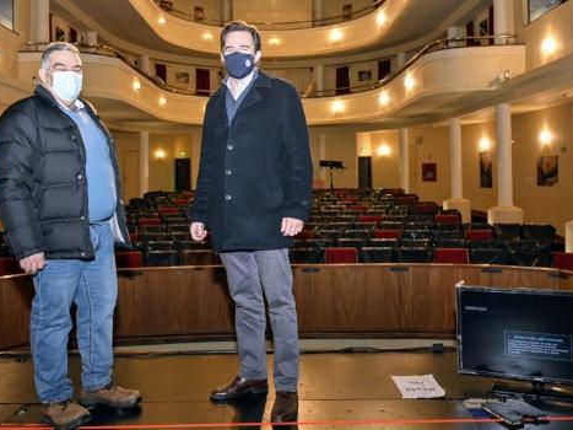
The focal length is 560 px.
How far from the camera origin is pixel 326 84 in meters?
26.4

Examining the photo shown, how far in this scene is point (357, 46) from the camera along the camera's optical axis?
75.6 ft

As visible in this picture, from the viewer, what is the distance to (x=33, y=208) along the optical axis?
2.46 meters

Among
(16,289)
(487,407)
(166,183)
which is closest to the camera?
(487,407)

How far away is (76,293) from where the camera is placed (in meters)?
2.77

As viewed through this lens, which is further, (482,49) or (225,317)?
(482,49)

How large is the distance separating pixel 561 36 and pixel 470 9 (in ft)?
18.0

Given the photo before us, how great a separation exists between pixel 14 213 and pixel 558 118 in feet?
50.0

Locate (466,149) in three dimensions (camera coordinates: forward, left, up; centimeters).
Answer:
(2130, -680, 248)

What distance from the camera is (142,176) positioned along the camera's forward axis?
21198 mm

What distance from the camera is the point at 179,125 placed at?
22454 mm

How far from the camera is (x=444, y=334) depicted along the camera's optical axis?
617cm

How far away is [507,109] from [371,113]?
7.14 m

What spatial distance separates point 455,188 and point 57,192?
16.3m

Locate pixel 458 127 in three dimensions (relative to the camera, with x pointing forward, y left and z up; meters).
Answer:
(17.38, -5.29, 2.70)

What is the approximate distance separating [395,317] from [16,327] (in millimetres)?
3985

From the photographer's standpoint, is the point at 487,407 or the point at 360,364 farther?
the point at 360,364

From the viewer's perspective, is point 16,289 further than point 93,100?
No

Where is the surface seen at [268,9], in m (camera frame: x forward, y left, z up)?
(27.61, 0.91, 10.12)

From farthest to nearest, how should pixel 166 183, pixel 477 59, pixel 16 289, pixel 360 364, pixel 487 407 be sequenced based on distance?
1. pixel 166 183
2. pixel 477 59
3. pixel 16 289
4. pixel 360 364
5. pixel 487 407

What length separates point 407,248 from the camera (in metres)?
7.31

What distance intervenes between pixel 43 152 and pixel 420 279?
4.65 metres

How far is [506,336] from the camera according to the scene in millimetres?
2928
